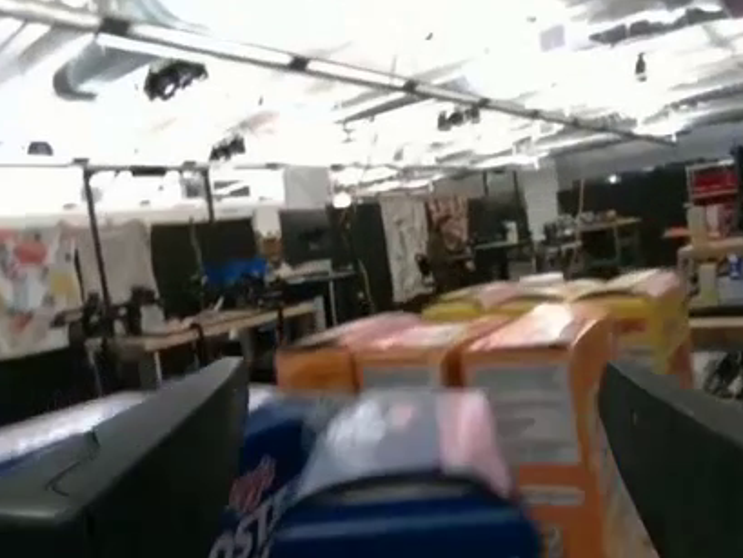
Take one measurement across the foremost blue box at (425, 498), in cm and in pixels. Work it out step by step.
True size ≈ 3.8 cm
Edge pixels: (291, 498), (515, 498)
Size in the image = 515 - 291 = 224 px
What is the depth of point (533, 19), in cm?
388.8
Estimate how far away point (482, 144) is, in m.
4.829
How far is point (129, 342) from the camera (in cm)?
351.7
